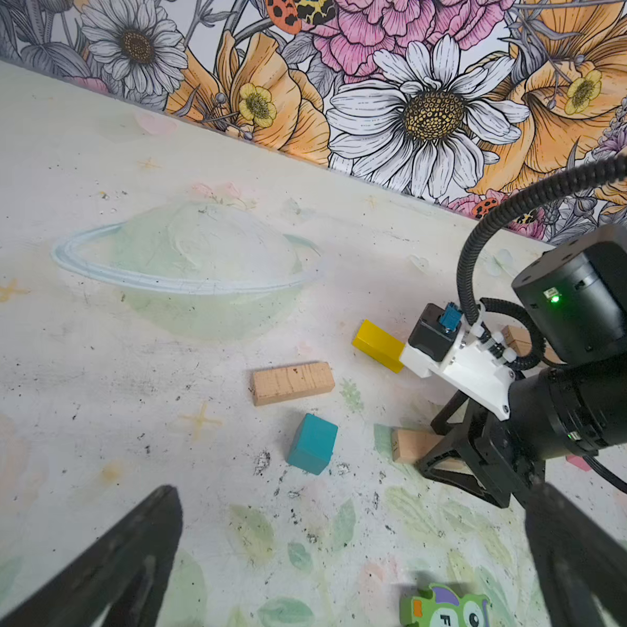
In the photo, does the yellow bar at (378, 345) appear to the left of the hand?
Nope
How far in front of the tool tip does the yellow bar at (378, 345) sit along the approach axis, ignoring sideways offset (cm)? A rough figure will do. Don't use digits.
Twenty-seven centimetres
